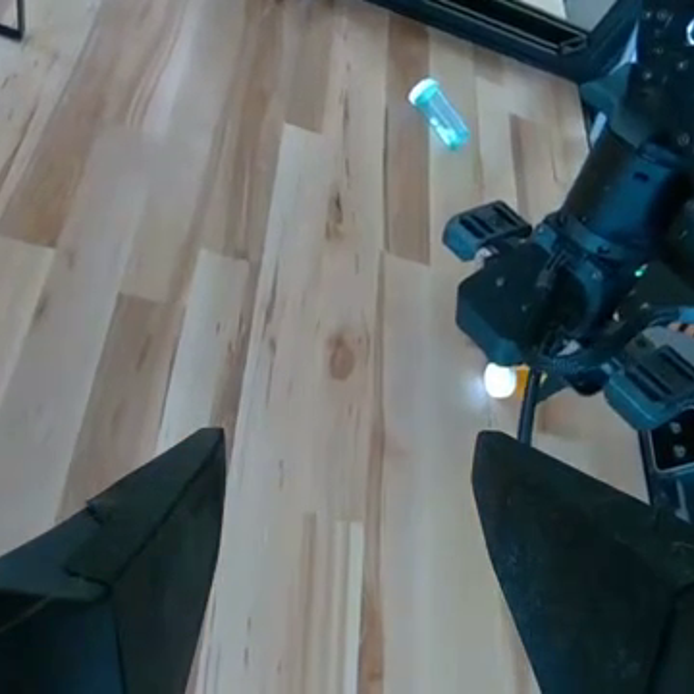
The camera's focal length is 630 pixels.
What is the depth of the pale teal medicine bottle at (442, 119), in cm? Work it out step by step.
Real span: about 6.7 cm
Opposite edges: (417, 83), (460, 145)
Span in the image = sqrt((460 - 417)^2 + (145 - 83)^2) = 75 px
Depth = focal length * real span / span in the image = 630 * 6.7 / 75 = 56.3 cm
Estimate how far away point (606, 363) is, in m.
0.33
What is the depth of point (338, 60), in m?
0.56
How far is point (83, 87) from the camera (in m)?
0.46
